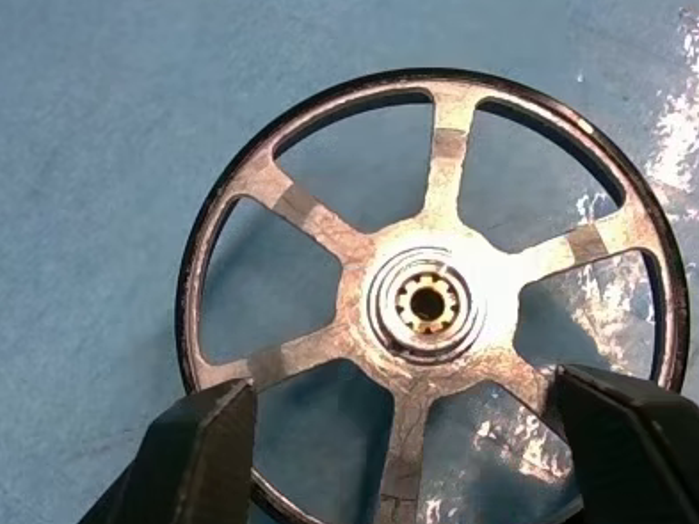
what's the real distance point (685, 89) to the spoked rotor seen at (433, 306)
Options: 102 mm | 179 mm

102 mm

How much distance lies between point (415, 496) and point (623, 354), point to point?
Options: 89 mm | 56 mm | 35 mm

56 mm

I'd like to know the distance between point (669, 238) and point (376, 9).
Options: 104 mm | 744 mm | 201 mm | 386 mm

104 mm

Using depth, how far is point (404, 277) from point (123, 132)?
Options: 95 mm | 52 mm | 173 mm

95 mm

